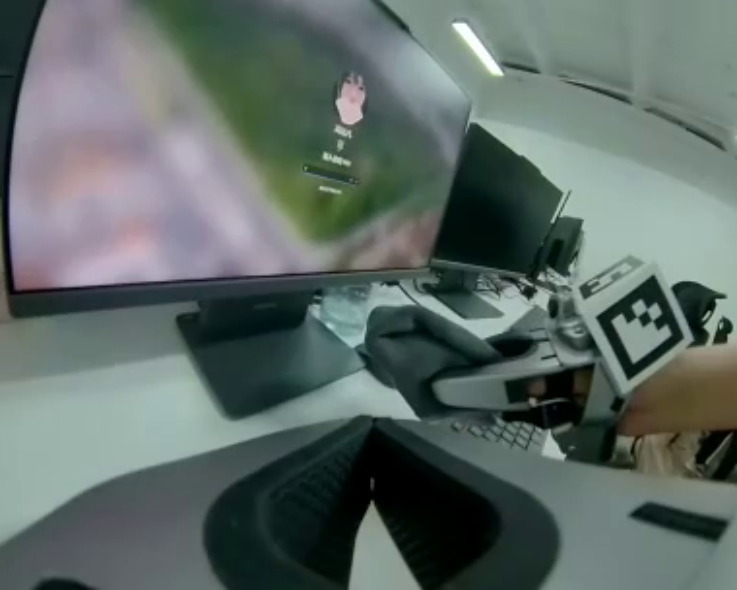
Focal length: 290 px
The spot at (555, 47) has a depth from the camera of 272.9 cm.
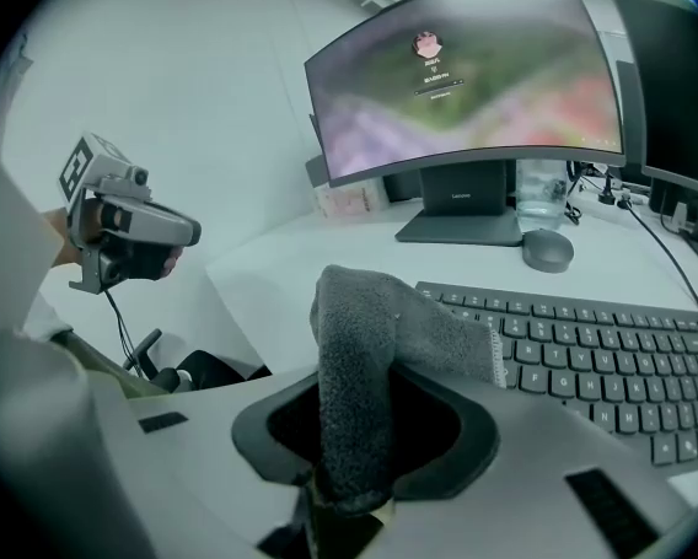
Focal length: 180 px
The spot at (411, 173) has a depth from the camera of 53.4 cm.
